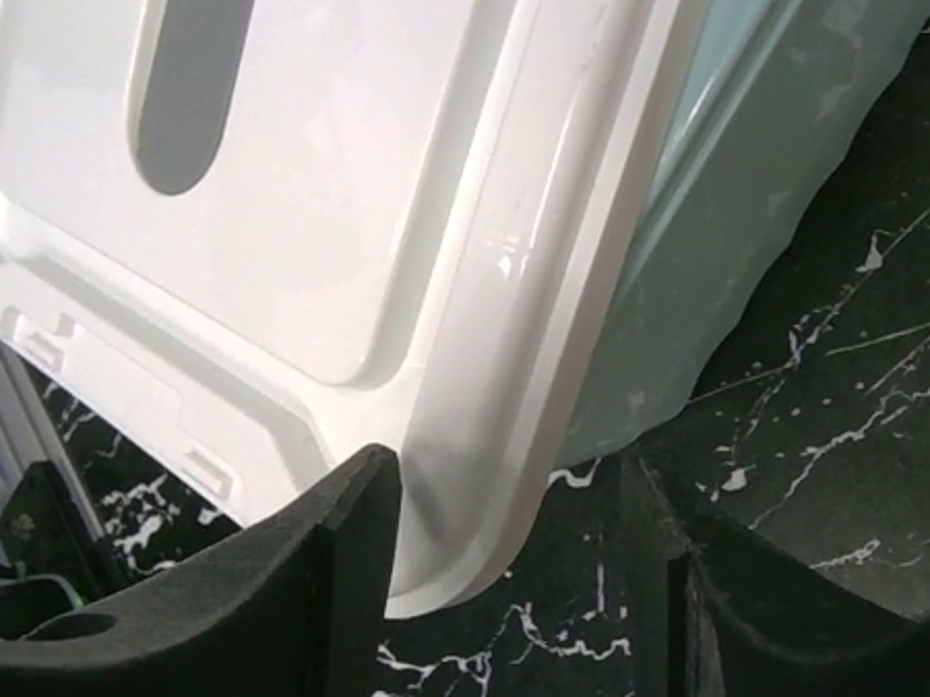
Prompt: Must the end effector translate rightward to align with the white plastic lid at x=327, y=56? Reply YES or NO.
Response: NO

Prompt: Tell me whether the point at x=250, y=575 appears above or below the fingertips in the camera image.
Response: The point at x=250, y=575 appears below the fingertips in the camera image.

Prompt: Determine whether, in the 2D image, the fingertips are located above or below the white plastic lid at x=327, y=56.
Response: In the 2D image, the fingertips are below the white plastic lid at x=327, y=56.

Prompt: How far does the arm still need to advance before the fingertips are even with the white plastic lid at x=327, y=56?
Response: About 7.3cm, forward only.

